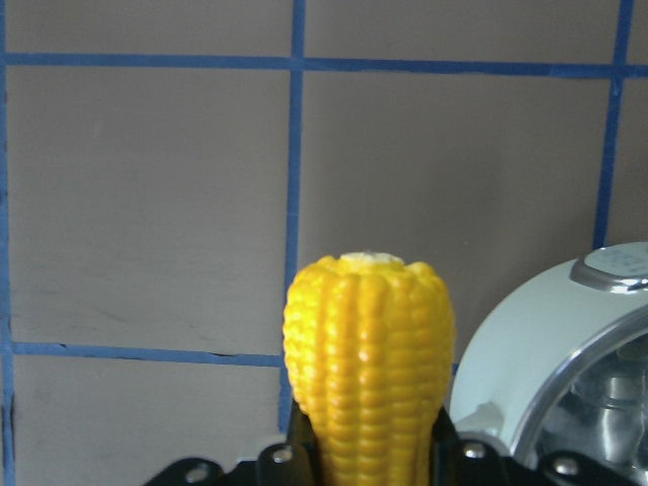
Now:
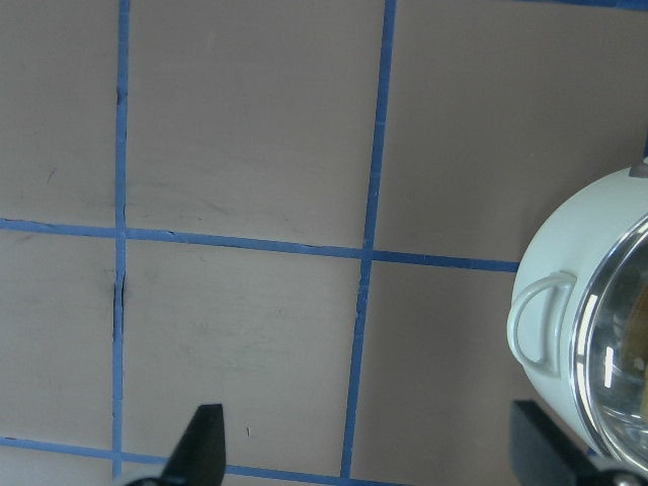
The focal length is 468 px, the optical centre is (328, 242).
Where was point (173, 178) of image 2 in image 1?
[63, 284]
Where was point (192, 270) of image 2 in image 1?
[89, 387]
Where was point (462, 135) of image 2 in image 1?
[384, 224]
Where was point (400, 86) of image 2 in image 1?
[311, 173]
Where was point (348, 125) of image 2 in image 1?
[256, 218]
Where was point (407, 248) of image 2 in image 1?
hidden
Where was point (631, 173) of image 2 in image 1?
[572, 274]
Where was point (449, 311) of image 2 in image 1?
hidden
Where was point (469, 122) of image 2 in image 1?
[391, 209]
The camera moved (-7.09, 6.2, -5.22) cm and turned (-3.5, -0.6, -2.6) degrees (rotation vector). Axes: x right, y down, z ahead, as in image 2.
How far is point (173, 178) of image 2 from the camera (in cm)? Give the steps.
Same point in image 1: (63, 284)
Lens distortion: small
Without the rotation = (63, 284) rotated by (3.5, 0.6, 2.6) degrees = (69, 243)
Parallax in x = 69 − 173 = -104 px
Pixels from centre = 69 − 328 = -259 px
Depth = (focal length × move right − pixels from centre × move ahead) ÷ parallax = (468 × (-7.09) − (-259) × (-5.22)) ÷ (-104) = (-3318.12 − 1351.98) ÷ (-104) = -4670.1 ÷ (-104) = 44.9 cm
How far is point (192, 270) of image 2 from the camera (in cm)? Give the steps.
Same point in image 1: (89, 387)
Lens distortion: small
Without the rotation = (89, 387) rotated by (3.5, 0.6, 2.6) degrees = (93, 345)
Parallax in x = 93 − 192 = -99 px
Pixels from centre = 93 − 328 = -235 px
Depth = (focal length × move right − pixels from centre × move ahead) ÷ parallax = (468 × (-7.09) − (-235) × (-5.22)) ÷ (-99) = (-3318.12 − 1226.7) ÷ (-99) = -4544.82 ÷ (-99) = 45.9 cm
